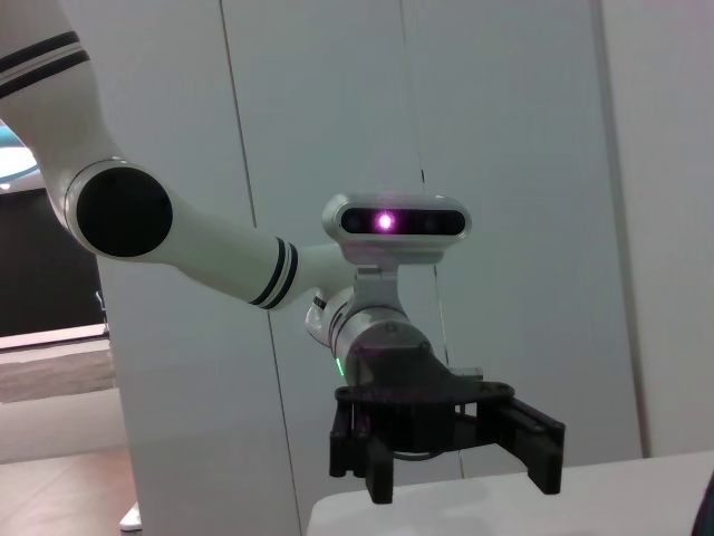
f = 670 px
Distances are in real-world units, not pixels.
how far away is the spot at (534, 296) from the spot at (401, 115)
1.6 feet
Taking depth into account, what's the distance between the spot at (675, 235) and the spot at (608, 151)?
0.9 feet
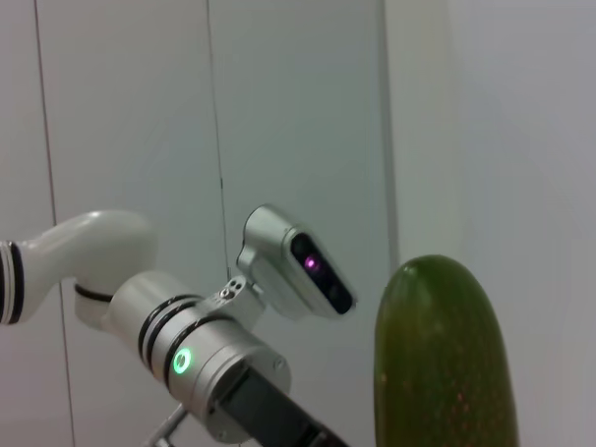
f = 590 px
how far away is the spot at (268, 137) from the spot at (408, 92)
1.2 feet
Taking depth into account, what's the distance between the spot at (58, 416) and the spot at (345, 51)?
3.5 feet
